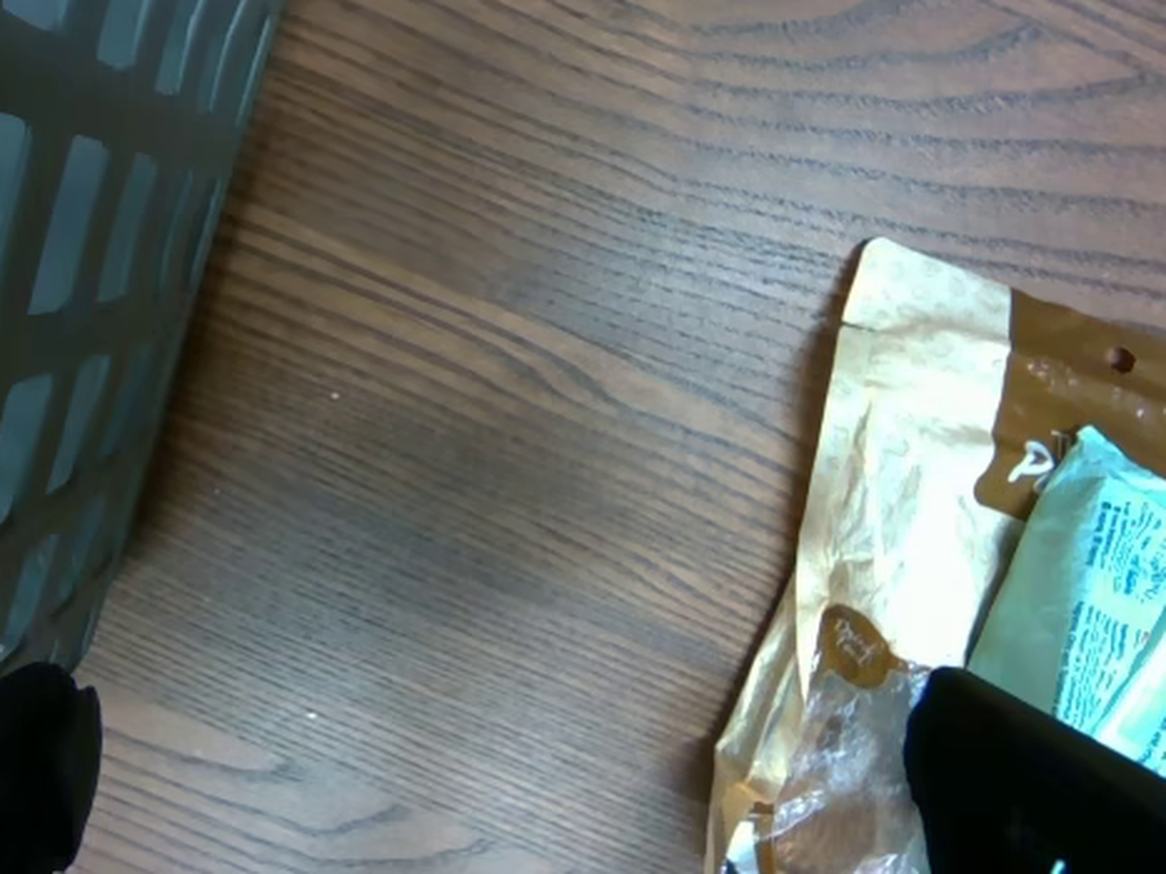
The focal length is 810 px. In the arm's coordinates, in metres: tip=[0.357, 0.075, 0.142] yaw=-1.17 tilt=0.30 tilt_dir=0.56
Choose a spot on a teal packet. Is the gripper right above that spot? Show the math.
Teal packet: at (1124, 625)
Going straight down, the gripper lands at: (494, 457)
Gap right in the picture ≈ 0.154 m
Gap up in the picture ≈ -0.027 m
Picture right, in the arm's axes = (cos(yaw), sin(yaw)) = (cos(-1.17), sin(-1.17)) = (0.390, -0.921)
Picture up, in the arm's axes = (-sin(yaw), cos(yaw)) = (0.921, 0.390)
Move = gap right × picture right + gap up × picture up = 0.154 × (0.390, -0.921) + (-0.027) × (0.921, 0.390) = (0.035, -0.152) m
Target = tip + move = (0.357, 0.075) + (0.035, -0.152) = (0.392, -0.077) m
Length of the move = √(0.035² + (-0.152)²) = 0.156 m
Lined up (within 0.02 m)? 0.156 ≥ 0.02, so no
